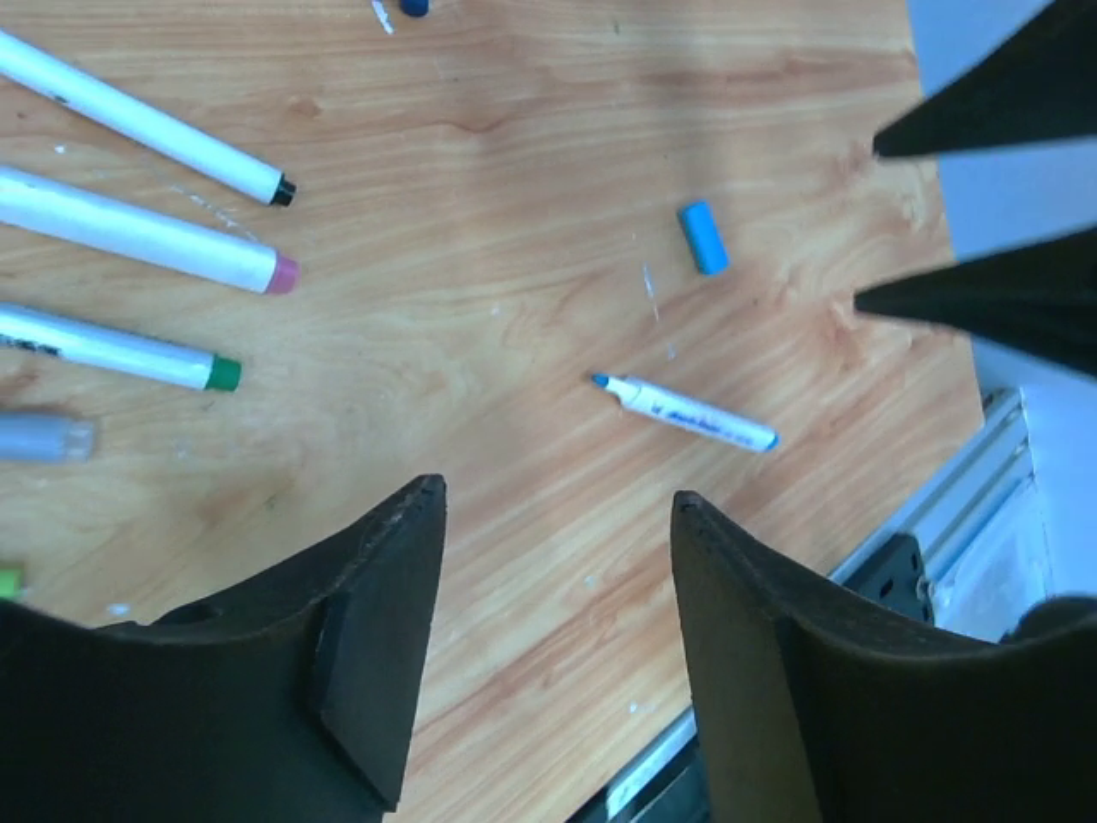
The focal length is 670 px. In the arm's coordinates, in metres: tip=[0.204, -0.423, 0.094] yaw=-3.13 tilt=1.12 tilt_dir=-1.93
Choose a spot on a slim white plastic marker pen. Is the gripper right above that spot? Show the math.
Slim white plastic marker pen: at (36, 204)
Where the gripper would land: (405, 496)
Offset right in the picture ≈ -0.100 m
Offset up in the picture ≈ 0.065 m
Picture right, in the arm's axes = (cos(yaw), sin(yaw)) = (cos(-3.13), sin(-3.13)) = (-1.000, -0.012)
Picture up, in the arm's axes = (-sin(yaw), cos(yaw)) = (0.012, -1.000)
Move = offset right × picture right + offset up × picture up = -0.100 × (-1.000, -0.012) + 0.065 × (0.012, -1.000) = (0.101, -0.064) m
Target = tip + move = (0.204, -0.423) + (0.101, -0.064) = (0.305, -0.487) m
Length of the move = √(0.101² + (-0.064)²) = 0.120 m
Lined up (within 0.02 m)? 0.120 ≥ 0.02, so no
